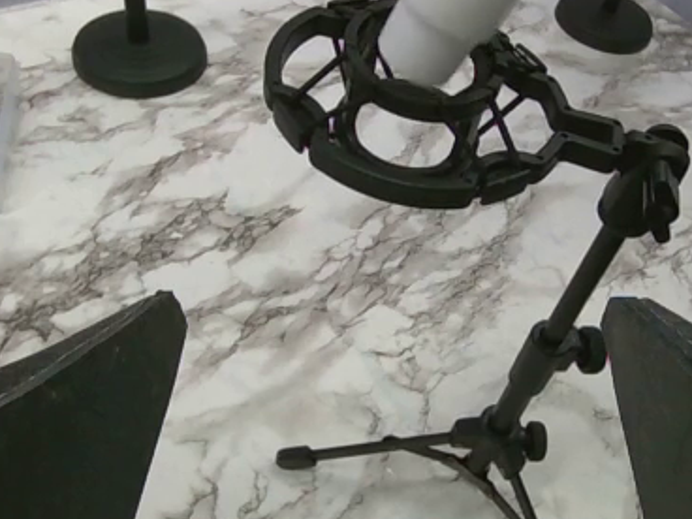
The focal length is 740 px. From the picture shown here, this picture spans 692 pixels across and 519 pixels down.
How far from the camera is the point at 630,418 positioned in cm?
13.0

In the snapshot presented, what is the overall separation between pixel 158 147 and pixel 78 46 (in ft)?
0.42

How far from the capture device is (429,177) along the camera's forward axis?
8.50 inches

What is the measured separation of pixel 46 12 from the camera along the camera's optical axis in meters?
0.68

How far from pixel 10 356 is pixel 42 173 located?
15.4 cm

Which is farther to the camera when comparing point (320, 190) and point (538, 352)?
point (320, 190)

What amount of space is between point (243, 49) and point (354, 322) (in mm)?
310

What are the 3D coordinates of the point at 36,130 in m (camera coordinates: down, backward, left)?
(-0.100, -0.588, 0.235)

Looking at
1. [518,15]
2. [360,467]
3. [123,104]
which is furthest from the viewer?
[518,15]

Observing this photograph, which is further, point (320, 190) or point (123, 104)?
point (123, 104)

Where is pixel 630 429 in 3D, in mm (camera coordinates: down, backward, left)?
(31, -130, -52)

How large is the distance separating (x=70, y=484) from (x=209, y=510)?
0.33m

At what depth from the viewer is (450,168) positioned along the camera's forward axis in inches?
8.66

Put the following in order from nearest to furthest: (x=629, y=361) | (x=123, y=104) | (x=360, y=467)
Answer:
(x=629, y=361), (x=360, y=467), (x=123, y=104)

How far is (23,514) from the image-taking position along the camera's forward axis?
9.9 centimetres

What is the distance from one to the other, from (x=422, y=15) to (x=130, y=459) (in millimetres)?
136

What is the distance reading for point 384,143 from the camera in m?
0.62

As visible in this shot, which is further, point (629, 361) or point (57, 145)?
point (57, 145)

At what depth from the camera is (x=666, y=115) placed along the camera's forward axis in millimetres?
692

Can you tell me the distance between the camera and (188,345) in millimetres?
484

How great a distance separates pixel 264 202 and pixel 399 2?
1.206 feet

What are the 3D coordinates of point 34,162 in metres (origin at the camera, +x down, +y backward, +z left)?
(-0.072, -0.567, 0.228)

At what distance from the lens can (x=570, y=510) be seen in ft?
1.43
